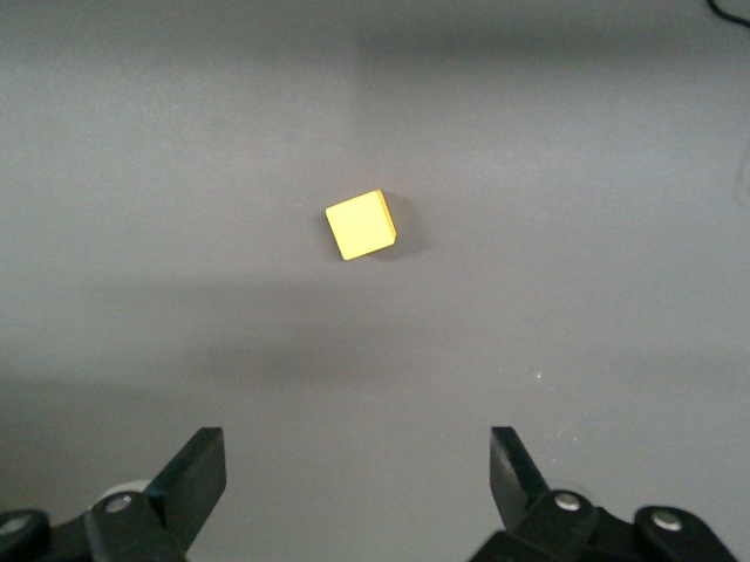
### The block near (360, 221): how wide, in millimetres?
about 53 millimetres

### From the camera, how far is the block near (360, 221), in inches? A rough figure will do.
about 16 inches

